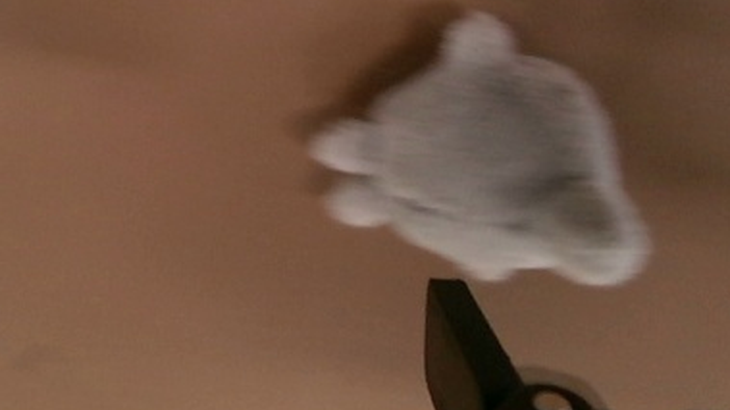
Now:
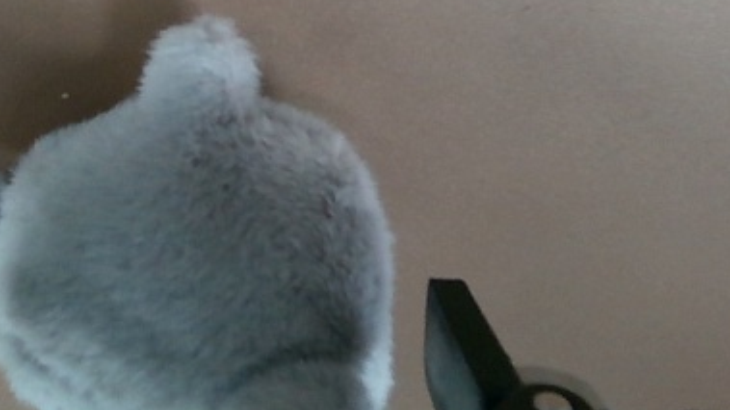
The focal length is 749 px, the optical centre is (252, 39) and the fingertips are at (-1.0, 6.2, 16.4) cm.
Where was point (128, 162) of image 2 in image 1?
[445, 97]
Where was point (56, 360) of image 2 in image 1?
[433, 203]
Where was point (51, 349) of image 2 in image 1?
[427, 198]
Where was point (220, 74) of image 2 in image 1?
[489, 42]
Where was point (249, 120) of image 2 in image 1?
[511, 66]
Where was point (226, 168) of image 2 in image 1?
[502, 92]
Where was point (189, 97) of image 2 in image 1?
[473, 57]
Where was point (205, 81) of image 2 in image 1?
[480, 47]
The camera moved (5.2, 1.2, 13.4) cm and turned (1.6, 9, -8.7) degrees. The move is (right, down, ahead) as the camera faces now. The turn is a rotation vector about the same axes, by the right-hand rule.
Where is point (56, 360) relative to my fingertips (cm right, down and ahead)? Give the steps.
Match in image 1: (433, 203)
Lens distortion: small
Corrected for the turn = (433, 203) rotated by (-1.6, -9, 8.7) degrees = (286, 237)
Parallax in x = 286 - 56 = 230 px
Pixels from centre = 286 - 252 = 34 px
Depth = (focal length * move right - pixels from centre * move ahead) / parallax = (749 * 5.2 - 34 * 13.4) / 230 = (3894.8 - 455.6) / 230 = 3439.2 / 230 = 15.0 cm
Right of the camera = (x - centre x) * depth / focal length = (56 - 252) * 15.0 / 749 = -3.9 cm
Down from the camera = (y - centre y) * depth / focal length = (360 - 39) * 15.0 / 749 = 6.4 cm
From the fingertips = (right, down, depth) - fingertips = (-3.9, 6.4, 15.0) - (-1.0, 6.2, 16.4) = (-2.9, 0.2, -1.4) cm
Between the fingers? maybe
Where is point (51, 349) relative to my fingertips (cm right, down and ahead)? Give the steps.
Match in image 1: (427, 198)
Lens distortion: small
Corrected for the turn = (427, 198) rotated by (-1.6, -9, 8.7) degrees = (281, 232)
Parallax in x = 281 - 51 = 230 px
Pixels from centre = 281 - 252 = 29 px
Depth = (focal length * move right - pixels from centre * move ahead) / parallax = (749 * 5.2 - 29 * 13.4) / 230 = (3894.8 - 388.6) / 230 = 3506.2 / 230 = 15.2 cm
Right of the camera = (x - centre x) * depth / focal length = (51 - 252) * 15.2 / 749 = -4.1 cm
Down from the camera = (y - centre y) * depth / focal length = (349 - 39) * 15.2 / 749 = 6.3 cm
From the fingertips = (right, down, depth) - fingertips = (-4.1, 6.3, 15.2) - (-1.0, 6.2, 16.4) = (-3.1, 0.1, -1.2) cm
Between the fingers? maybe
